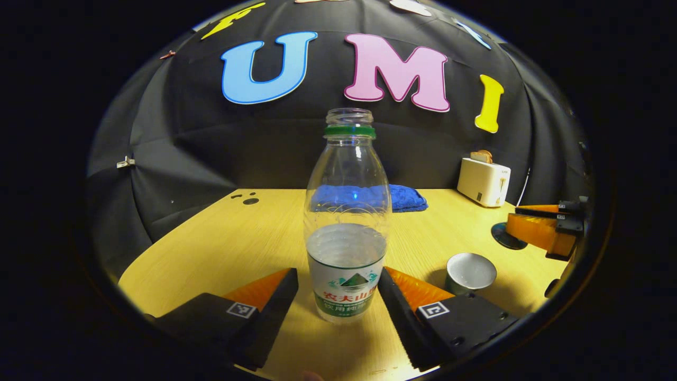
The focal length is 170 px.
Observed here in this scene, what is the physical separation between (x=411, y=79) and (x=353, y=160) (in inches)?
19.46

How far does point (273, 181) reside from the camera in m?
0.545

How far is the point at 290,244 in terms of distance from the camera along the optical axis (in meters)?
0.295

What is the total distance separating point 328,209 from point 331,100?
1.386 ft

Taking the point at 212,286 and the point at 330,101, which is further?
the point at 330,101

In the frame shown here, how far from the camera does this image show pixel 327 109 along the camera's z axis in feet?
1.342

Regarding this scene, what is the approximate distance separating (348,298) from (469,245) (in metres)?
0.304

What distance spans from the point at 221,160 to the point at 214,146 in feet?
0.202

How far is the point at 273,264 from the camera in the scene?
242mm

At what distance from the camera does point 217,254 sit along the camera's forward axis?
0.796ft

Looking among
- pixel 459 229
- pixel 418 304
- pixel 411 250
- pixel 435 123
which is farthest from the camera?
pixel 435 123

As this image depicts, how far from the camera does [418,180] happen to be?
555mm

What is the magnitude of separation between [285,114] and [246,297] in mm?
475

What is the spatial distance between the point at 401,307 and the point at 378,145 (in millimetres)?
477

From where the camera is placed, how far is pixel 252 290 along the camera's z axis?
0.308ft

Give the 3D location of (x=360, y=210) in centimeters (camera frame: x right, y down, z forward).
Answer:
(1.3, 1.0, 9.1)

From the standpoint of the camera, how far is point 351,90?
1.230ft

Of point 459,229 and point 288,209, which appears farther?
point 288,209

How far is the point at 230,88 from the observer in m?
0.337

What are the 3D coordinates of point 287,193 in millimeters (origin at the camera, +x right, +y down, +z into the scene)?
(-163, 1, 534)

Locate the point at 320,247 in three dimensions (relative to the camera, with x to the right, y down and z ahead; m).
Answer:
(-0.010, 0.037, 0.098)

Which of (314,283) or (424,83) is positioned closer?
(314,283)

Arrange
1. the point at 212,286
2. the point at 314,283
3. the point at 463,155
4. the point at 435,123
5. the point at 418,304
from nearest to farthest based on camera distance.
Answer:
the point at 418,304, the point at 314,283, the point at 212,286, the point at 435,123, the point at 463,155
